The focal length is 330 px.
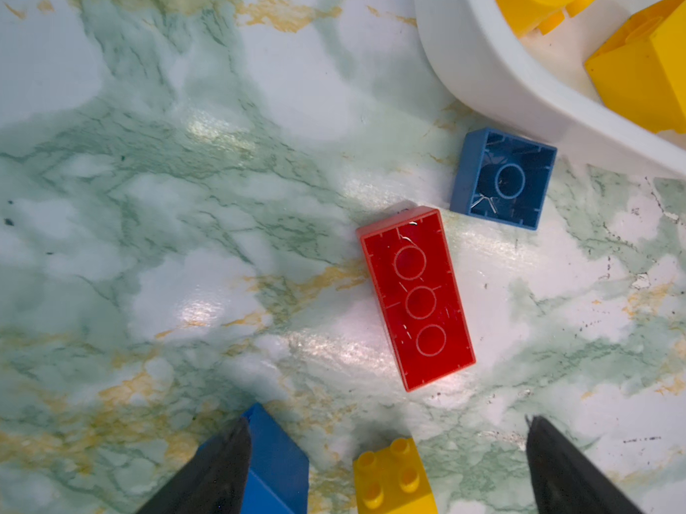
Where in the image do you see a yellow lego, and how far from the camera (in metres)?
(397, 498), 0.140 metres

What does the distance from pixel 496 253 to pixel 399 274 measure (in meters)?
0.058

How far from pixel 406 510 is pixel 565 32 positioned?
20.2 cm

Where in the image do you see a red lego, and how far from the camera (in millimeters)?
(416,298), 131 millimeters

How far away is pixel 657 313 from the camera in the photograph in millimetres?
166

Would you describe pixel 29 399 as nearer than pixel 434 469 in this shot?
Yes

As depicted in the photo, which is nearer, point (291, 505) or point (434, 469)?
point (291, 505)

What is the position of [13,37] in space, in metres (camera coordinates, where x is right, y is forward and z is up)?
(-0.109, 0.125, 0.069)

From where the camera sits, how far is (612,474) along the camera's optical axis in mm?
185

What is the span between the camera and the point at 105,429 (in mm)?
155

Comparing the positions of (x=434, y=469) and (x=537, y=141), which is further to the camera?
(x=434, y=469)

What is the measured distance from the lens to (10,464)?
15.5 cm

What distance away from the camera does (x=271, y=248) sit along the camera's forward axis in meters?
0.145

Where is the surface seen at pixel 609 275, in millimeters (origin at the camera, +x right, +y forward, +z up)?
(141, 159, -9)

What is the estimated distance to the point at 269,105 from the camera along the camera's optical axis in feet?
0.437

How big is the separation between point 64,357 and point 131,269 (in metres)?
0.042

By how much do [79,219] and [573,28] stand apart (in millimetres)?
214

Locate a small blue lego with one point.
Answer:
(502,178)

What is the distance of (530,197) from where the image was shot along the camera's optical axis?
13.1 centimetres

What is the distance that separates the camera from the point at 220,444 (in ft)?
0.283
